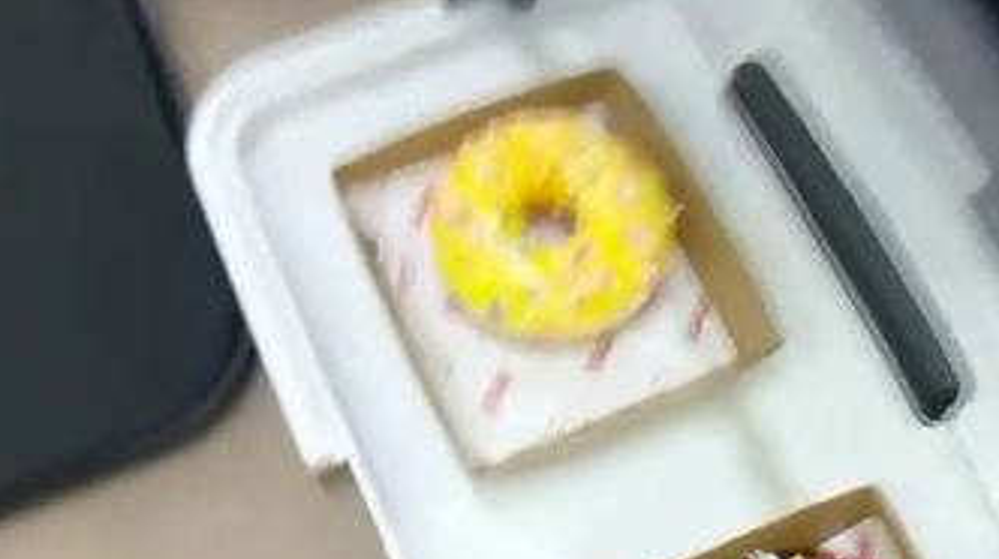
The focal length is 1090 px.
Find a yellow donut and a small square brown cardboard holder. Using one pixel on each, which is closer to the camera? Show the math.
Yellow donut: pixel (558, 214), depth ≈ 42.2 cm
Small square brown cardboard holder: pixel (810, 524), depth ≈ 37.6 cm
Depths: 37.6 < 42.2
Closer to the camera: small square brown cardboard holder
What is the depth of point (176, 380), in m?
0.418
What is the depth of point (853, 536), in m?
0.380
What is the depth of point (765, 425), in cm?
41.7
